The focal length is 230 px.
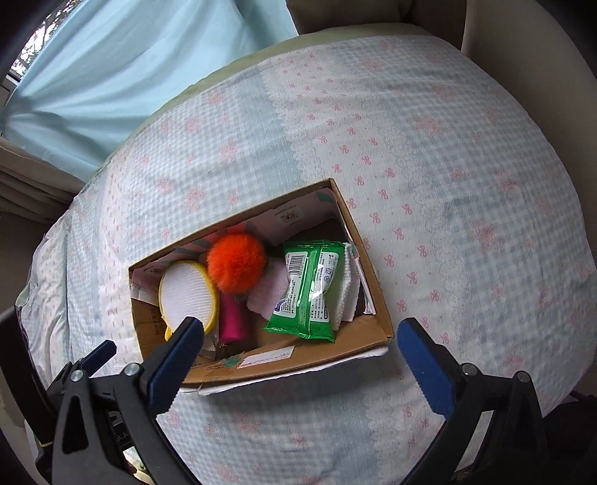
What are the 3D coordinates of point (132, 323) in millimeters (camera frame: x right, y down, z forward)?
(-364, 148, 386)

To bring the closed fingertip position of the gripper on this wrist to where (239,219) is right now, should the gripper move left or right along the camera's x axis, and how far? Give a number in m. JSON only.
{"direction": "left", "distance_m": 0.067}

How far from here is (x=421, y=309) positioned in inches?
10.26

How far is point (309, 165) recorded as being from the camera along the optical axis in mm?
338

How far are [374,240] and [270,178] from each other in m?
0.188

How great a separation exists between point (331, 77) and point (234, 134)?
0.759 feet

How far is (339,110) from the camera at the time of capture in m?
0.339

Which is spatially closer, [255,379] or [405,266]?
[255,379]

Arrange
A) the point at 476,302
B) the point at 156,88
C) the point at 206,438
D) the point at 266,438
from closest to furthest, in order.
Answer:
the point at 476,302
the point at 266,438
the point at 206,438
the point at 156,88

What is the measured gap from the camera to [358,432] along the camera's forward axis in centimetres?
24.3

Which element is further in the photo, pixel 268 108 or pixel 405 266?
pixel 268 108

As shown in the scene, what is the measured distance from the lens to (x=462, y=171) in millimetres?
267

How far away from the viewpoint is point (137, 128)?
20.42 inches

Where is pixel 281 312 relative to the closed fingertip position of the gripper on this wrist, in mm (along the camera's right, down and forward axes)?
(-20, 23, 106)

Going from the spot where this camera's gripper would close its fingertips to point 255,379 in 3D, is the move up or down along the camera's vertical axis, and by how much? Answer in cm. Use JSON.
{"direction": "down", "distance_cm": 8.8}

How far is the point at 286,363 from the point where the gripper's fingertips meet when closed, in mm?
103

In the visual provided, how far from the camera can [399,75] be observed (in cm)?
31.9

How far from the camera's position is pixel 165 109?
49.4 cm

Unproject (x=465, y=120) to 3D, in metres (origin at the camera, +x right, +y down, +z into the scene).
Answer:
(0.296, -0.242, 0.273)

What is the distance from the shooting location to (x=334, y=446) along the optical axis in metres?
0.245

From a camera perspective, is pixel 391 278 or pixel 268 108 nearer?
pixel 391 278

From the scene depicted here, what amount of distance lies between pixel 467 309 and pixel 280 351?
0.815 ft

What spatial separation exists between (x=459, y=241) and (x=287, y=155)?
0.294 m

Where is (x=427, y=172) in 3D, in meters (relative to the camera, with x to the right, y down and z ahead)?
(0.189, -0.123, 0.284)

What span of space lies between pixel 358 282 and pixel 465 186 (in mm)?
222

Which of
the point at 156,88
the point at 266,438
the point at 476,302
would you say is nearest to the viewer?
the point at 476,302
